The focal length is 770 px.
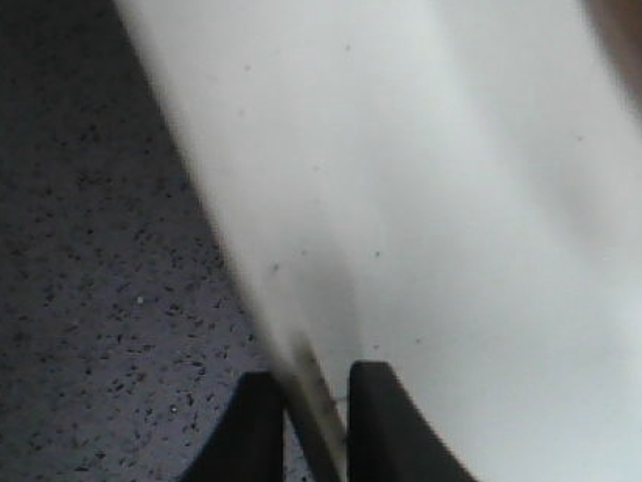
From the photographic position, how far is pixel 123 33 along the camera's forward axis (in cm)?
25.1

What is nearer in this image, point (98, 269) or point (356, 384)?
point (356, 384)

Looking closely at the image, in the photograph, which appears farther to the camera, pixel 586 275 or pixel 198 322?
pixel 198 322

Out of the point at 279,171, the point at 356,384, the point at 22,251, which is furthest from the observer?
the point at 22,251

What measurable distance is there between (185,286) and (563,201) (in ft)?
0.44

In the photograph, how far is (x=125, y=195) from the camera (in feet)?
0.81

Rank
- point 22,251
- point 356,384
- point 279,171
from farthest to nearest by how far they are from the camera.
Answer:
point 22,251 → point 279,171 → point 356,384

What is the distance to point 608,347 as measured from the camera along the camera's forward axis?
155mm

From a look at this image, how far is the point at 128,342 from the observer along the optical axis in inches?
9.48

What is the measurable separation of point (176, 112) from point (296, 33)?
0.087ft

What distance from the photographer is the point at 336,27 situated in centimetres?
14.1

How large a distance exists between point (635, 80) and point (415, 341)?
6.9 centimetres

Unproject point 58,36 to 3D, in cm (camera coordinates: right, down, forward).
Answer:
(-8.5, -6.7, 24.7)

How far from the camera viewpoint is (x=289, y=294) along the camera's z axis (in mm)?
141

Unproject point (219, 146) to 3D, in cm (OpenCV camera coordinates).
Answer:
(-1.8, -1.7, 13.8)

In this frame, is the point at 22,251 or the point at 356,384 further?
the point at 22,251

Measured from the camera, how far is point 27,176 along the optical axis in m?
0.24

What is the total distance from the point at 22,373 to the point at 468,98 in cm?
16.2

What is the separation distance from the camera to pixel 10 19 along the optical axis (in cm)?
24.5

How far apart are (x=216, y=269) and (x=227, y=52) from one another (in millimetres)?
122

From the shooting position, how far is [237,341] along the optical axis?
0.811 feet

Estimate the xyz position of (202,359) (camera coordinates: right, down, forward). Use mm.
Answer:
(-38, 38, 244)

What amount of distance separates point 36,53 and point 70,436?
12.2cm
